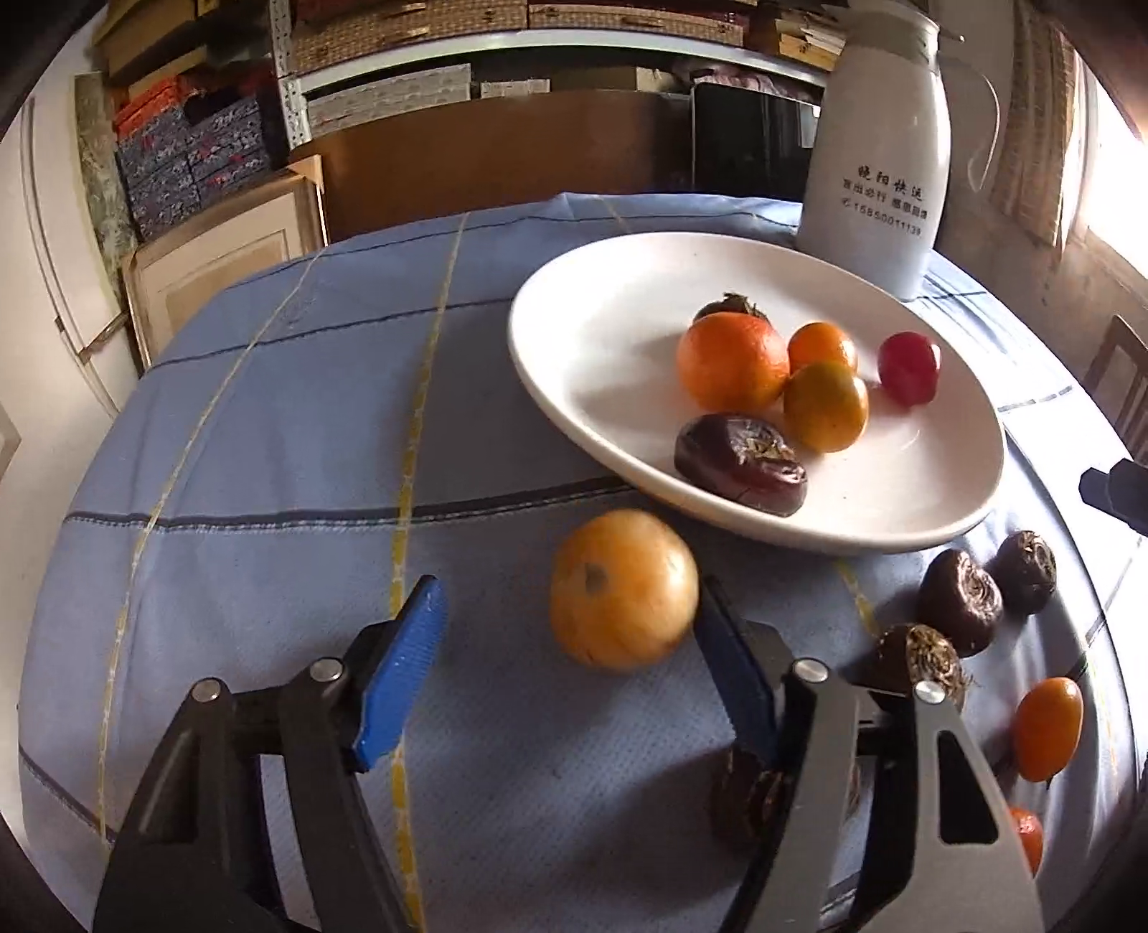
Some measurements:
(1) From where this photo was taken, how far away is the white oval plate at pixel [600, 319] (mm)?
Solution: 229 millimetres.
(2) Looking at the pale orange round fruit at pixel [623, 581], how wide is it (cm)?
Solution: 3.5 centimetres.
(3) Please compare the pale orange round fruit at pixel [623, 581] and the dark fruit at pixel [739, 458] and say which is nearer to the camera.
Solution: The pale orange round fruit.
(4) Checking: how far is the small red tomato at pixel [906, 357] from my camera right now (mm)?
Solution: 168 millimetres.
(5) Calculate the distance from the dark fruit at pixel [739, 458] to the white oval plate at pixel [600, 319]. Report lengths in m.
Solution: 0.129 metres.
